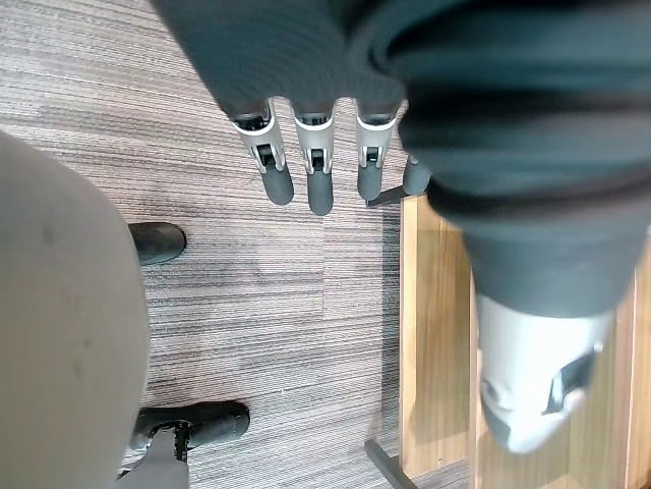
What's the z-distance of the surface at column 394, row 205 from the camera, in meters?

0.660 m.

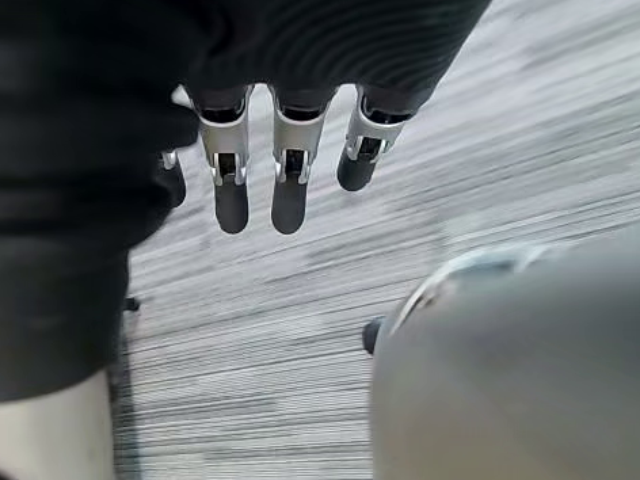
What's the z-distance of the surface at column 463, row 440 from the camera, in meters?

0.092 m.

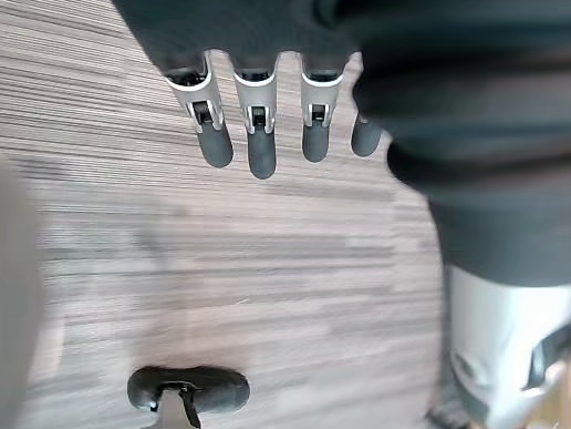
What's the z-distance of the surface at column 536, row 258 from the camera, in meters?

0.074 m.

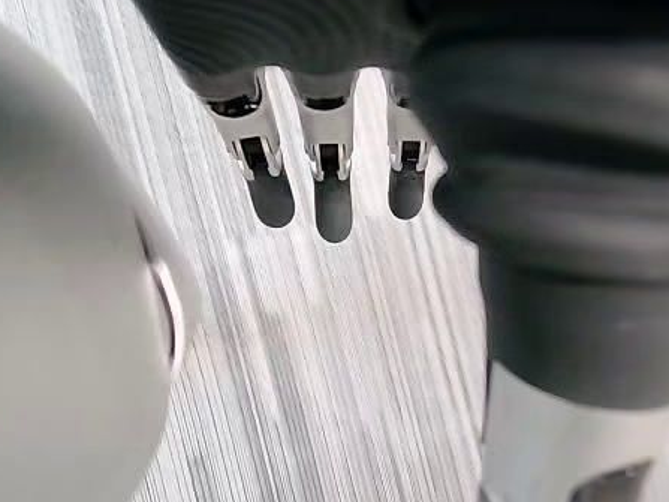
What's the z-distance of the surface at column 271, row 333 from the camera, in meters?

0.590 m.

